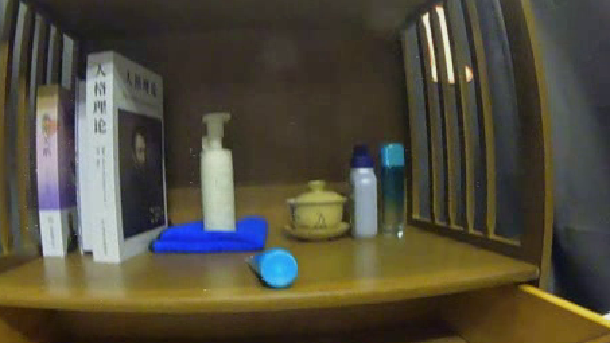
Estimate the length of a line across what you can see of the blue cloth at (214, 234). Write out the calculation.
Physical span ≈ 13.2 cm
Edge pixels: (159, 234), (265, 234)
Span in the image = 265 - 159 = 106 px
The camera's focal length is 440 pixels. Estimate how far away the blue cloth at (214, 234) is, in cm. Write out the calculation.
Depth = focal length · physical span / span in the image = 440 · 13.2 / 106 = 54.8 cm
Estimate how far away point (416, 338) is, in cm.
45.7
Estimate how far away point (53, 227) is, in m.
0.508
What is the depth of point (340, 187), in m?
0.693
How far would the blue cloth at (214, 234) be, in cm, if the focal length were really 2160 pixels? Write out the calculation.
Depth = focal length · physical span / span in the image = 2160 · 13.2 / 106 = 269.0 cm
